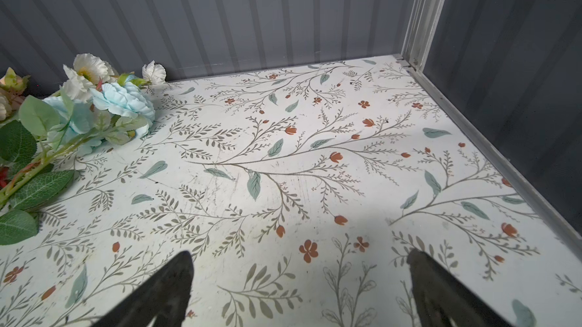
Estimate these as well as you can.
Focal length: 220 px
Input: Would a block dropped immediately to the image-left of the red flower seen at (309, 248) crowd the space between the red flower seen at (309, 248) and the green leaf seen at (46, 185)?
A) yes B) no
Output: A
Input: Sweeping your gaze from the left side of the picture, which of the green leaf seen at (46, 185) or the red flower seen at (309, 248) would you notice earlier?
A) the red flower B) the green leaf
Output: B
